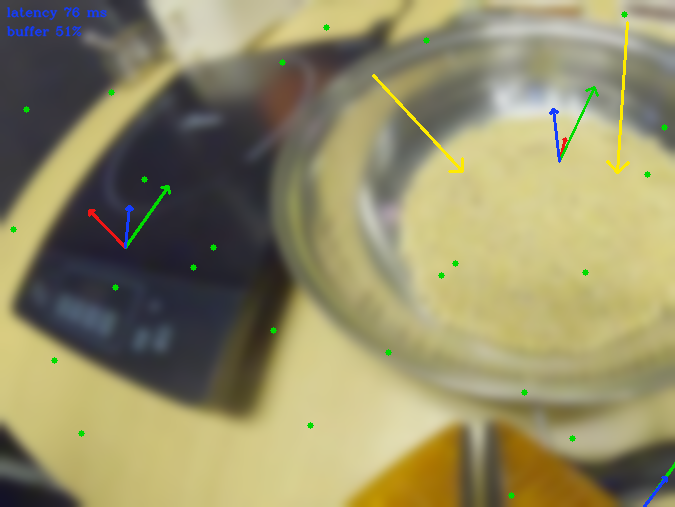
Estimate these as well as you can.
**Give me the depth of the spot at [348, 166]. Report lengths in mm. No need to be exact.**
250

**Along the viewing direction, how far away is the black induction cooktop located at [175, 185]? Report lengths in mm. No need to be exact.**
295

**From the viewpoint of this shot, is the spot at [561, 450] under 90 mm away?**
No.

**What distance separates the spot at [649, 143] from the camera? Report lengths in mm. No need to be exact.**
212

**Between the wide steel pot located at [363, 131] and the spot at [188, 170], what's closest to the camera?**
wide steel pot located at [363, 131]

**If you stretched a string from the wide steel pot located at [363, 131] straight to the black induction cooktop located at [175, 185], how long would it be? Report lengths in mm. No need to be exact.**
141

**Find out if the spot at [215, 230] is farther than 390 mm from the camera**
No.

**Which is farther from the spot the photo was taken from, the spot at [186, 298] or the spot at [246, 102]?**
spot at [246, 102]

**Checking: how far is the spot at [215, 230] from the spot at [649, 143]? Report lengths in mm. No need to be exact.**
278

